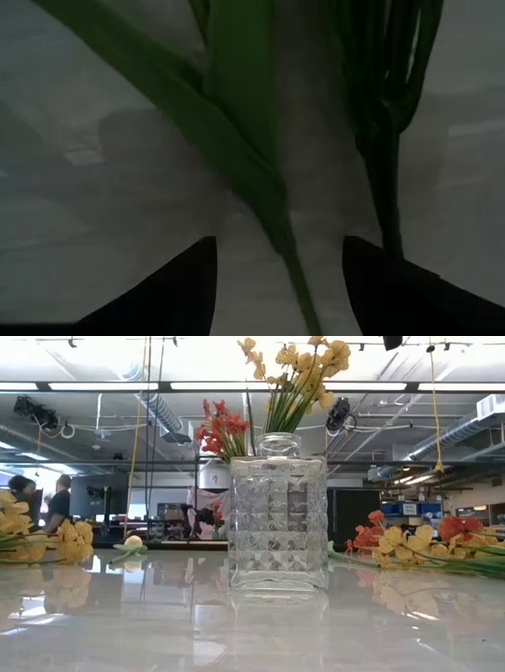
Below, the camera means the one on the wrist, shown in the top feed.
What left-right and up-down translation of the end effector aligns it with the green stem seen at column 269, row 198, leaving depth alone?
0.4 centimeters left; 1.7 centimeters up
